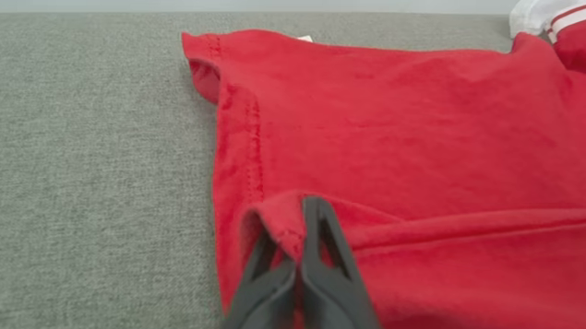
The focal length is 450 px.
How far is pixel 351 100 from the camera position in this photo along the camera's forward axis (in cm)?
22.2

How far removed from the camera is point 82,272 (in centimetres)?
13.1

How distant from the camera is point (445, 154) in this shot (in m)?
0.20

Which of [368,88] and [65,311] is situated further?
[368,88]

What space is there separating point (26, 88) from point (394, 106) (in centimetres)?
17.5

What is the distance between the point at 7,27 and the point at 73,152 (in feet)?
0.52

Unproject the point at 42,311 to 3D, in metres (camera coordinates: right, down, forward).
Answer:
(-0.070, 0.041, 0.120)

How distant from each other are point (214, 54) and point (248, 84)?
31 millimetres

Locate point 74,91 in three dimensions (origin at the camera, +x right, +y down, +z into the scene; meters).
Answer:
(-0.101, -0.034, 0.206)

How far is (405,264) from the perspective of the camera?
0.448 ft

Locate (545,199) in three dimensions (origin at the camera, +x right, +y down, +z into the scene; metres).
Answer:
(0.102, 0.014, 0.177)

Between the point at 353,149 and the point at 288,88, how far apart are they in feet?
0.16

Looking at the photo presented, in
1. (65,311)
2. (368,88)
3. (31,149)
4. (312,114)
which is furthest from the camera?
(368,88)

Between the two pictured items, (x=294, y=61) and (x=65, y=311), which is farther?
(x=294, y=61)

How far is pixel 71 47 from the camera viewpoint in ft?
0.81

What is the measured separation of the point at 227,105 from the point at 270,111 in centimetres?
1.9

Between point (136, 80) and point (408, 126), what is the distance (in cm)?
13.2

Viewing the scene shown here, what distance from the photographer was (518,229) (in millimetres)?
153

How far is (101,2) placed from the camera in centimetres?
45.5

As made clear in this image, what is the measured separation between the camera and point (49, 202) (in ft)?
0.49

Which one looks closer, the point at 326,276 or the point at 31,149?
the point at 326,276

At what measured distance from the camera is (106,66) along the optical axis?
229 millimetres

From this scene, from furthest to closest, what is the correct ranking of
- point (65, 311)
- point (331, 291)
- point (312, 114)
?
point (312, 114) → point (65, 311) → point (331, 291)
